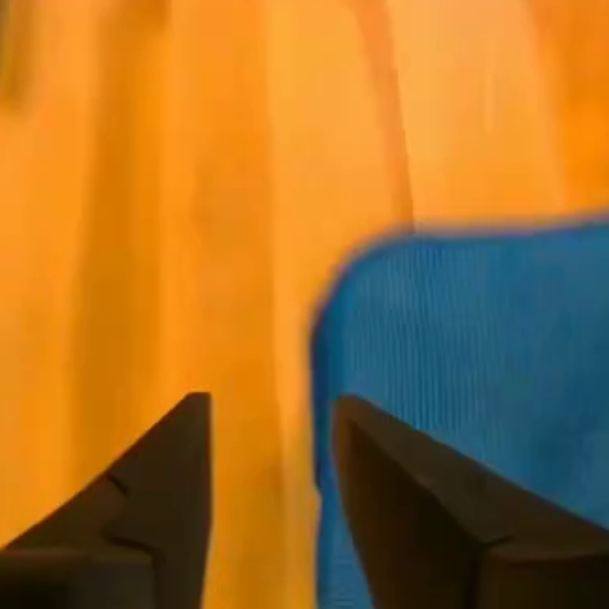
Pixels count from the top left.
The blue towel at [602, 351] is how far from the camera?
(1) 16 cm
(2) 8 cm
1
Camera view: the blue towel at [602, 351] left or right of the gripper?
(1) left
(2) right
2
